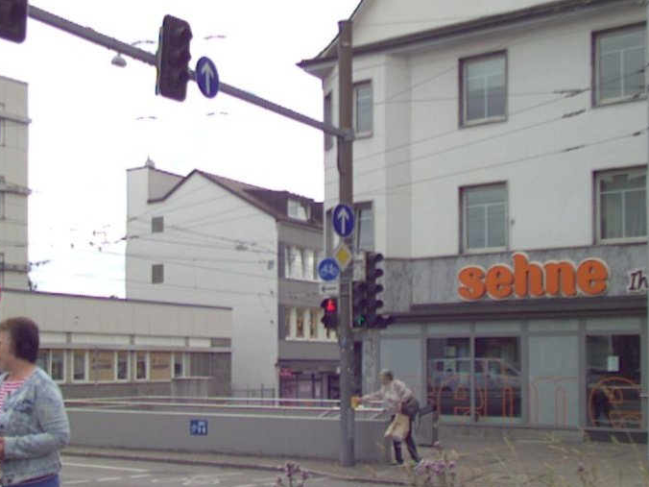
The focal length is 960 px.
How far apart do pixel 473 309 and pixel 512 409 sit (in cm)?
233

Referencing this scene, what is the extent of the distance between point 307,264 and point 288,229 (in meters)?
3.21

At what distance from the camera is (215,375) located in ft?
165

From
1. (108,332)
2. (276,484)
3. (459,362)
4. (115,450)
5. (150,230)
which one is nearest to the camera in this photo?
(276,484)

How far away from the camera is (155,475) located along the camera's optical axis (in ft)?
49.5

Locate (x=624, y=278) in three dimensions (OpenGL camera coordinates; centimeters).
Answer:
(624, -76, -2130)

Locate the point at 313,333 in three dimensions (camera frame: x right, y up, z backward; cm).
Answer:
(-75, -554, -6053)

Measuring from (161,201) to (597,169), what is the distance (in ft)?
146

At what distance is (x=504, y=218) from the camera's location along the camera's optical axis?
1106 inches

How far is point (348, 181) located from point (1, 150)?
24.3 meters

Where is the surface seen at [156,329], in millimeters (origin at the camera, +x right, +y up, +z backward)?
(-8228, -4065, -46024)

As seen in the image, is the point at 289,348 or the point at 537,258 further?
the point at 289,348

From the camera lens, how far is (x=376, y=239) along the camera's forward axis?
936 inches

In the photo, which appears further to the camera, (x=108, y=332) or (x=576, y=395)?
(x=108, y=332)

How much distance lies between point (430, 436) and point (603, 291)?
16.0ft

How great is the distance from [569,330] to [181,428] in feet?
28.7

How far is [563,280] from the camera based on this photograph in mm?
21865

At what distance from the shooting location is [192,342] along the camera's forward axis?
48627 mm

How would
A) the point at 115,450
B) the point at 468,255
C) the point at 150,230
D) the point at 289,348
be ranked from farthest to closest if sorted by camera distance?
the point at 150,230, the point at 289,348, the point at 468,255, the point at 115,450

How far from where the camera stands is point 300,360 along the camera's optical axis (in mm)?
57584

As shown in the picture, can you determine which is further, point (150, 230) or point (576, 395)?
point (150, 230)

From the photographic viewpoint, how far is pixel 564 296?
21.9m

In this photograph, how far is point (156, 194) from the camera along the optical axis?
2464 inches
